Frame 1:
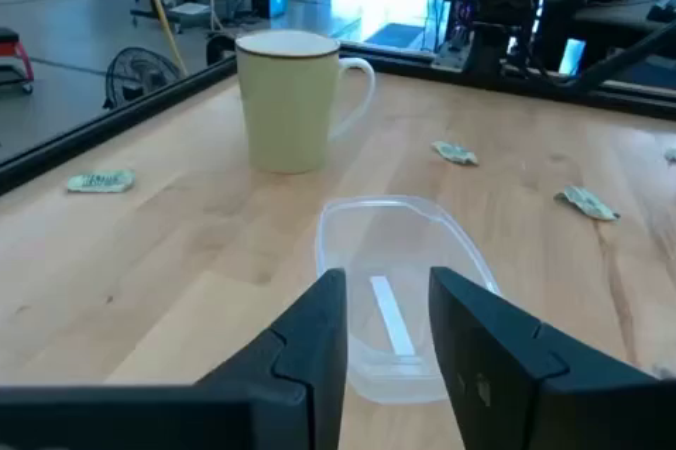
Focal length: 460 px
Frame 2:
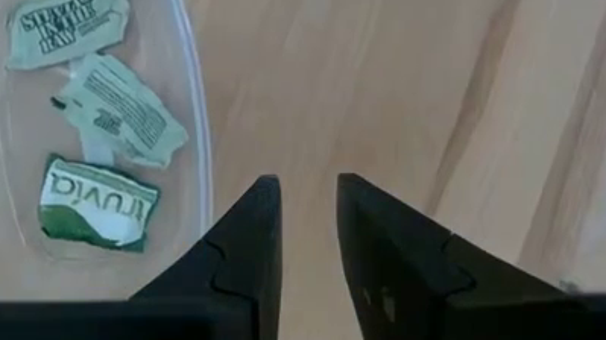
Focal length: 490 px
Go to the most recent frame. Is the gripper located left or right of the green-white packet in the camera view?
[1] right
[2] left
[1]
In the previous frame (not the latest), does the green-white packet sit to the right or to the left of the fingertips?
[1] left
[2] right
[2]
